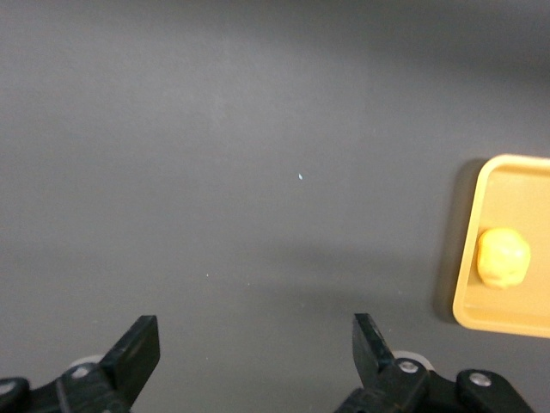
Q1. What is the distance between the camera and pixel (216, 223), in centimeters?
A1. 51.9 cm

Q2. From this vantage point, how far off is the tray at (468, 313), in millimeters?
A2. 511 mm

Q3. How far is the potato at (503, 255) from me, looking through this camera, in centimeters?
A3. 46.7 cm

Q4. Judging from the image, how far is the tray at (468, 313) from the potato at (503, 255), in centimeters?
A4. 10.8 cm

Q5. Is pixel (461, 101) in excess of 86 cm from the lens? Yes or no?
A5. No

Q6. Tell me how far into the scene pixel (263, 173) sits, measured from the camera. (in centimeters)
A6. 50.6 cm

